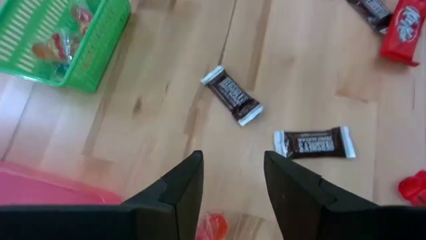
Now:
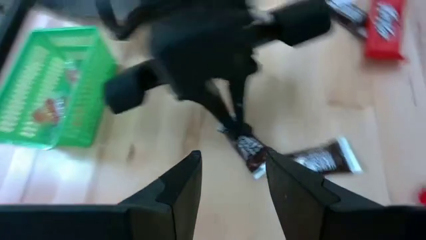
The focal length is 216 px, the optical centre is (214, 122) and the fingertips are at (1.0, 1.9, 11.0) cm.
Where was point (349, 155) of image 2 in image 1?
[348, 142]
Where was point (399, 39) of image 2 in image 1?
[415, 45]
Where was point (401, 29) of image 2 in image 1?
[419, 36]
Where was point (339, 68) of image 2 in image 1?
[353, 61]
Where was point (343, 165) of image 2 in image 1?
[340, 150]
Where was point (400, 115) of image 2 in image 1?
[399, 115]
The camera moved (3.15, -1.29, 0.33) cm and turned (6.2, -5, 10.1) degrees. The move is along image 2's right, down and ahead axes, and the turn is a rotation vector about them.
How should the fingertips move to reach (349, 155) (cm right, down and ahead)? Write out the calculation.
In image 1: (348, 142)
Lens distortion: small
Corrected for the turn = (348, 142) rotated by (-6.2, 5, -10.1) degrees = (381, 140)
Shift in x = 381 - 349 = 32 px
Pixels from centre = 381 - 214 = 167 px
Depth = (focal length * move right - pixels from centre * move ahead) / shift = (216 * 3.15 - 167 * 0.33) / 32 = (680.4 - 55.11) / 32 = 625.29 / 32 = 19.5 cm
Right of the camera = (x - centre x) * depth / focal length = (349 - 214) * 19.5 / 216 = 12.2 cm
Down from the camera = (y - centre y) * depth / focal length = (155 - 122) * 19.5 / 216 = 3.0 cm
Offset = (right, down, depth) - fingertips = (12.2, 3.0, 19.5) - (1.0, 1.9, 11.0) = (11.2, 1.1, 8.5) cm
Is that point where the fingertips would close? no
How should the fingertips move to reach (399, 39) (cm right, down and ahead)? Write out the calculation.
In image 1: (415, 45)
Lens distortion: small
Corrected for the turn = (415, 45) rotated by (-6.2, 5, -10.1) degrees = (427, 28)
Shift in x = 427 - 399 = 28 px
Pixels from centre = 427 - 214 = 213 px
Depth = (focal length * move right - pixels from centre * move ahead) / shift = (216 * 3.15 - 213 * 0.33) / 28 = (680.4 - 70.29) / 28 = 610.11 / 28 = 21.8 cm
Right of the camera ~ 18.9 cm
Down from the camera ~ -8.5 cm
Offset = (right, down, depth) - fingertips = (18.9, -8.5, 21.8) - (1.0, 1.9, 11.0) = (17.9, -10.4, 10.8) cm
Is that point where the fingertips would close? no
